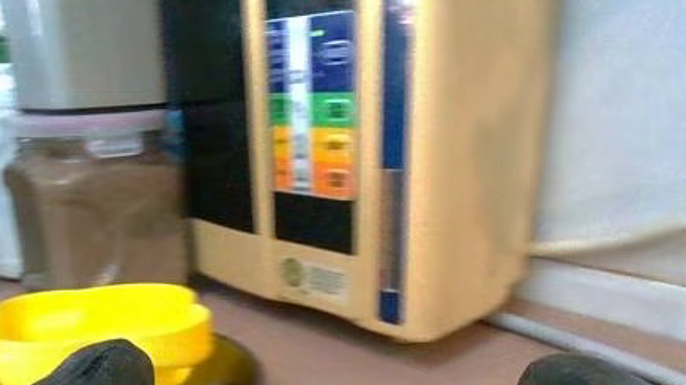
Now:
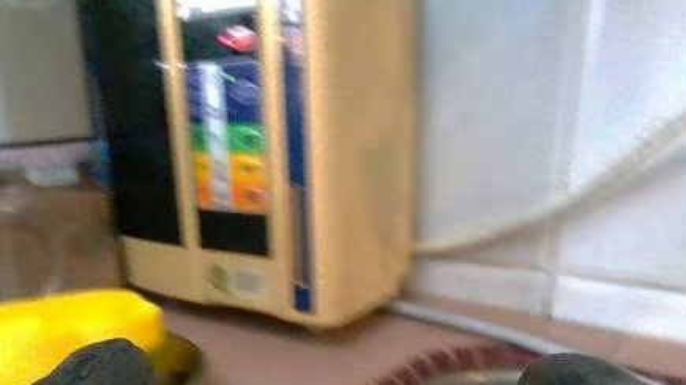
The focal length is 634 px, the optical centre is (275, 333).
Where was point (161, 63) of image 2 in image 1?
[241, 19]
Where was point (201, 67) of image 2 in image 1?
[285, 21]
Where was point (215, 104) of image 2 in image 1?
[299, 67]
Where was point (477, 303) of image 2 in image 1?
[604, 321]
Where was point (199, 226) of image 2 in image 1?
[274, 211]
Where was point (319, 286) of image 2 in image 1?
[410, 291]
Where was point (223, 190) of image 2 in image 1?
[303, 170]
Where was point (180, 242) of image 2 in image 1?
[253, 228]
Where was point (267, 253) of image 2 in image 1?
[350, 247]
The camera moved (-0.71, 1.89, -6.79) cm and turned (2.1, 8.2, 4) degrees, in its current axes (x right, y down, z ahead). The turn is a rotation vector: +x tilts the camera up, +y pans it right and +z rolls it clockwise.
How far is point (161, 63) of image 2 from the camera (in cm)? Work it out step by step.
Match in image 1: (241, 19)
Lens distortion: small
With the camera's turn undone = (241, 19) rotated by (-2.1, -8.2, -4) degrees = (129, 48)
Disparity in x = 129 - 161 = -32 px
Pixels from centre = 129 - 275 = -146 px
Depth = (focal length × move right - pixels from centre × move ahead) / disparity = (634 × (-0.71) - (-146) × (-6.79)) / (-32) = (-450.14 - 991.34) / (-32) = -1441.48 / (-32) = 45.0 cm
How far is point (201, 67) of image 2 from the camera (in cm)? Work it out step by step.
Match in image 1: (285, 21)
Lens distortion: small
With the camera's turn undone = (285, 21) rotated by (-2.1, -8.2, -4) degrees = (174, 50)
Disparity in x = 174 - 201 = -27 px
Pixels from centre = 174 - 275 = -101 px
Depth = (focal length × move right - pixels from centre × move ahead) / disparity = (634 × (-0.71) - (-101) × (-6.79)) / (-27) = (-450.14 - 685.79) / (-27) = -1135.93 / (-27) = 42.1 cm
